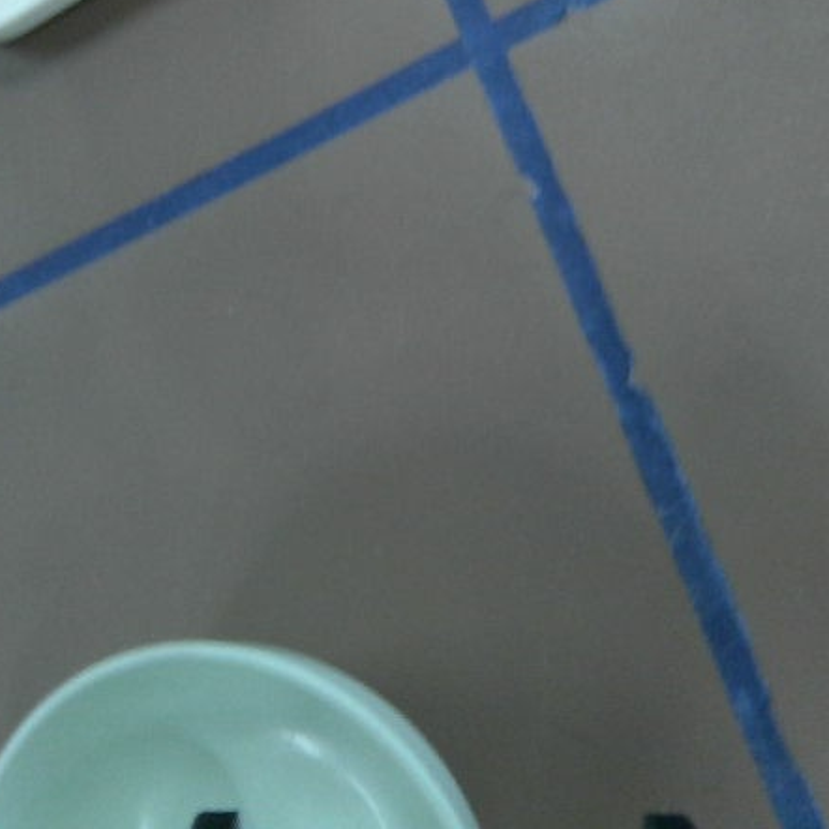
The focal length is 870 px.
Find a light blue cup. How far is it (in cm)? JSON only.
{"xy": [169, 734], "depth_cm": 24.0}
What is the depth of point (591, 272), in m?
0.233
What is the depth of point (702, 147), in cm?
22.8
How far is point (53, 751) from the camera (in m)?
0.218
